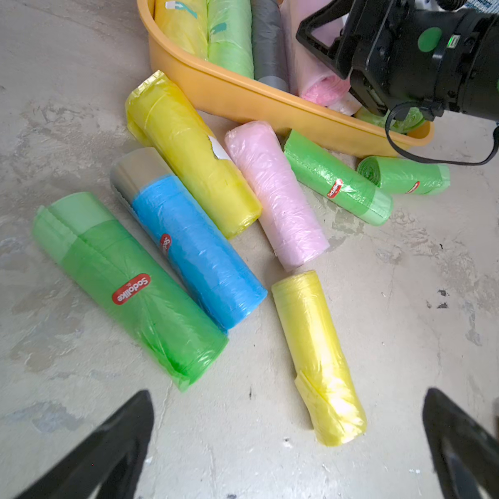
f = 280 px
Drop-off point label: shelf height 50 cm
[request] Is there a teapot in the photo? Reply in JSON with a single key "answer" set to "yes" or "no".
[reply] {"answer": "no"}
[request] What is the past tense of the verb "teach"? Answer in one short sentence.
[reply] The past tense of "teach" is "taught".
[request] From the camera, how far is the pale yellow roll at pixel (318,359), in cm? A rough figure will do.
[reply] 23cm
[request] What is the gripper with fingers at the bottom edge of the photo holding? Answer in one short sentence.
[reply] It isn't holding anything.
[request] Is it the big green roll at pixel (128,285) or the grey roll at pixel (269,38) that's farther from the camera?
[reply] the grey roll
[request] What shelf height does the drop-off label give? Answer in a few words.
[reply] 50 cm
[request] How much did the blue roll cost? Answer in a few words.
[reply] Can't tell from the photo.
